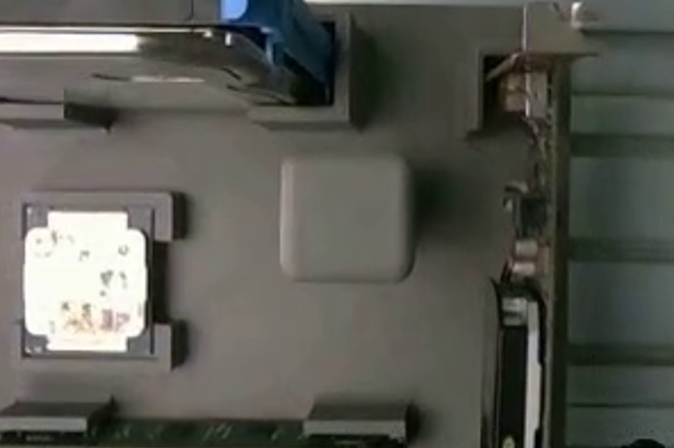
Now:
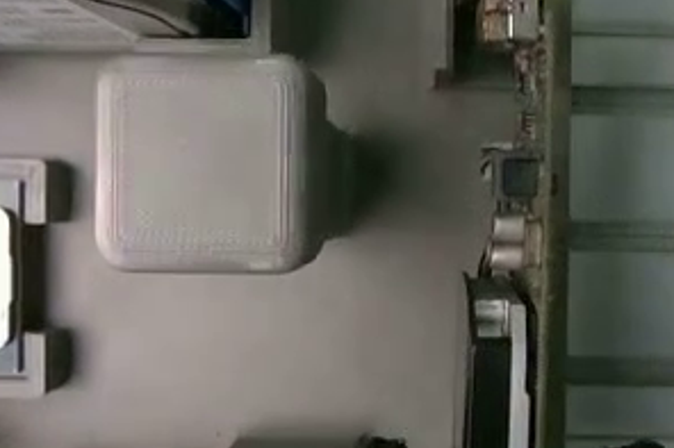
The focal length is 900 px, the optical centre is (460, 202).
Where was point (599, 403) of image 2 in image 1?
[592, 378]
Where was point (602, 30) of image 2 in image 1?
[595, 90]
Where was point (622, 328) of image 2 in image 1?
[610, 320]
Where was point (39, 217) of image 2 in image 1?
[166, 236]
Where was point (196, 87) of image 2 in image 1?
[344, 172]
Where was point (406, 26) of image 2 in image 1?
[444, 88]
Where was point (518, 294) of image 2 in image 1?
[532, 294]
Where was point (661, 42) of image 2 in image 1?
[640, 99]
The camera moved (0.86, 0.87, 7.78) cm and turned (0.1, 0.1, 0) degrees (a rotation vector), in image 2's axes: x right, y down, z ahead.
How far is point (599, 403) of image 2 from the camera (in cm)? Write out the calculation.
Same point in image 1: (592, 378)
Lens distortion: small
Corrected for the turn = (592, 378) rotated by (-0.1, -0.1, 0) degrees = (590, 380)
Disparity in y = 380 - 403 = -23 px
Pixels from centre = 380 - 202 = 178 px
Depth = (focal length * move down - pixels from centre * move ahead) / disparity = (900 * 0.87 - 178 * 7.78) / (-23) = (783 - 1384.84) / (-23) = -601.84 / (-23) = 26.2 cm
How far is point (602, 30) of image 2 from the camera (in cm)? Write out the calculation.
Same point in image 1: (595, 90)
Lens distortion: small
Corrected for the turn = (595, 90) rotated by (-0.1, -0.1, 0) degrees = (593, 92)
Disparity in y = 92 - 30 = 62 px
Pixels from centre = 92 - 202 = -110 px
Depth = (focal length * move down - pixels from centre * move ahead) / disparity = (900 * 0.87 - (-110) * 7.78) / 62 = (783 - (-855.8)) / 62 = 1638.8 / 62 = 26.4 cm
